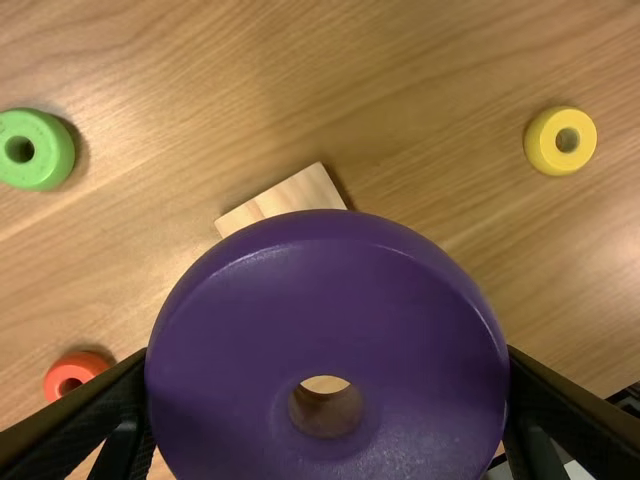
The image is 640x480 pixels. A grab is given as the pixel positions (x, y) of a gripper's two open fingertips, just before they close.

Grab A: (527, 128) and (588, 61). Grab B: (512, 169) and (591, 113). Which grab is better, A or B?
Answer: B

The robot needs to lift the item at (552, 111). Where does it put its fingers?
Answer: [[548, 94], [555, 188]]

